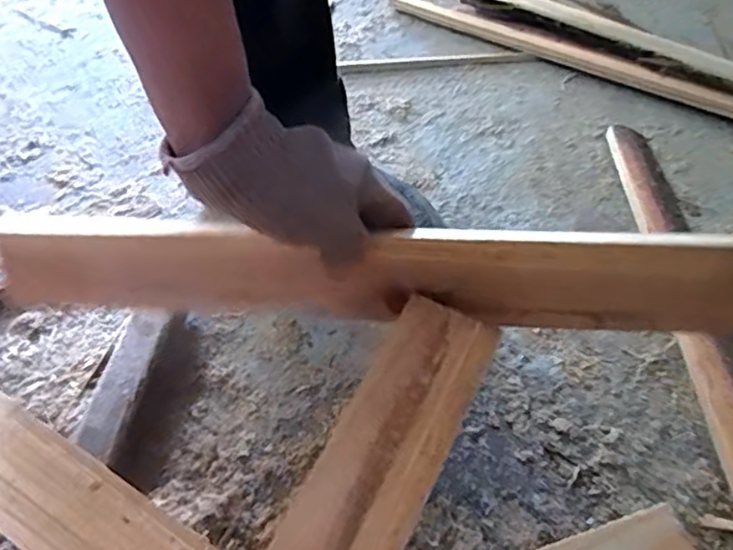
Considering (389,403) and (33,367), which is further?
(33,367)

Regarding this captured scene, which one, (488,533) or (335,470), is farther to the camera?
(488,533)

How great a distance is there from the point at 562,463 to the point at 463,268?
0.539ft

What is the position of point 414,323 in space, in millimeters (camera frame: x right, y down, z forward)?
(30, 30, 393)

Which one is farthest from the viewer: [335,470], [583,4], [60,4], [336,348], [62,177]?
[60,4]

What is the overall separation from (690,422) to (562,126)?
34.6 centimetres

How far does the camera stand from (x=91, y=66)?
774mm

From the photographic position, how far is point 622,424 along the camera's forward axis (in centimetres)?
46.2

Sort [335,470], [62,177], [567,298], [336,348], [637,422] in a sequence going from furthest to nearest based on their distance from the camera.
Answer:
1. [62,177]
2. [336,348]
3. [637,422]
4. [567,298]
5. [335,470]

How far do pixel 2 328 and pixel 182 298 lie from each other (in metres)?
0.211

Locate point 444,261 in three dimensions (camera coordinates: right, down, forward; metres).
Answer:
(0.049, -0.009, 0.400)

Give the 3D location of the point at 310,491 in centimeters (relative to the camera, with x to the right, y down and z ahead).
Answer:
(-3.1, 12.0, 35.0)

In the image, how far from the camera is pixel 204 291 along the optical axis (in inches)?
17.01

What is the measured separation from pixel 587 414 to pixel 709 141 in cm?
35.9

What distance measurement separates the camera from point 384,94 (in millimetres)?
717

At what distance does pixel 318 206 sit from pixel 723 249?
23.4 cm

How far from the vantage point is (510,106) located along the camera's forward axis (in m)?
0.706

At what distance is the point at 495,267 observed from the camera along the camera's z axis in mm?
392

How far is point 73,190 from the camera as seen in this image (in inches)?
25.28

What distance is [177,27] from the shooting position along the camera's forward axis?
1.029 feet

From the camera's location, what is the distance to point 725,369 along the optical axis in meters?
0.471

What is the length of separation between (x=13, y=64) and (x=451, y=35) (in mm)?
538

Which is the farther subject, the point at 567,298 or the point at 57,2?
the point at 57,2
